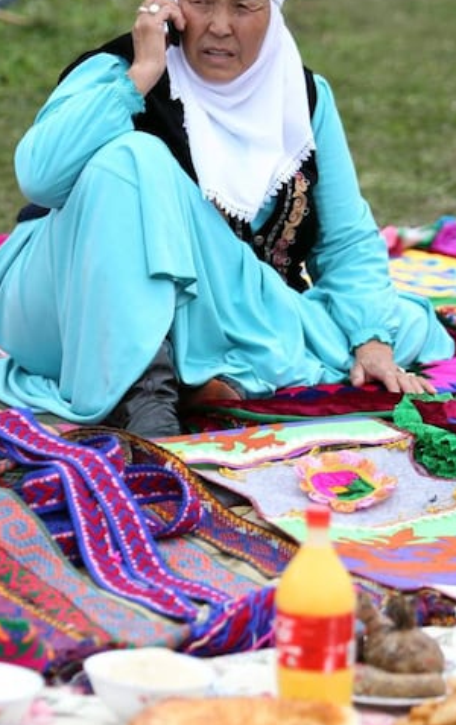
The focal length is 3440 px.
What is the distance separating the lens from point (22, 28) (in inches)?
850

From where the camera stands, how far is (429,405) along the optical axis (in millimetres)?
8829

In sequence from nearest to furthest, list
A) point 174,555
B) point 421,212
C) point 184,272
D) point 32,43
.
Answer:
point 174,555, point 184,272, point 421,212, point 32,43

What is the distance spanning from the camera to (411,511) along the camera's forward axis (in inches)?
314

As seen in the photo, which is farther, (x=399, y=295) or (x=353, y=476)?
(x=399, y=295)

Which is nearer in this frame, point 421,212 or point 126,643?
point 126,643

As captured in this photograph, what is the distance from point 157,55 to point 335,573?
12.4 ft

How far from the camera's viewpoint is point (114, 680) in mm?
5471

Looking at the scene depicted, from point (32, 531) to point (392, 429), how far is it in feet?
6.07

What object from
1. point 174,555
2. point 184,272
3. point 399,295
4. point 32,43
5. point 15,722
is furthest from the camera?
point 32,43

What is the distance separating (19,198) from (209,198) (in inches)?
234

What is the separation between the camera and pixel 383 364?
9431 millimetres

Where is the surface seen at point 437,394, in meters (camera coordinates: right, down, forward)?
(0.56, 0.09, 9.25)

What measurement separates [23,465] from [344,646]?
7.94 ft

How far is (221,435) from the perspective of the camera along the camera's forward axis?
8425 millimetres

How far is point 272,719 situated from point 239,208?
4177 mm

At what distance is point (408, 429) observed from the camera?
8558 millimetres

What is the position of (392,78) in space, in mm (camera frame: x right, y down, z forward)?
(994, -1713, 20707)

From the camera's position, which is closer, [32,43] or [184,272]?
[184,272]

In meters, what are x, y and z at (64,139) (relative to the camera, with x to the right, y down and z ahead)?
(-0.41, -0.56, 8.63)

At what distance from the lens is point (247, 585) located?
700cm

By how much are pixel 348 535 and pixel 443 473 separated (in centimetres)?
65

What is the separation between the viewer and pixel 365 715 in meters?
5.78
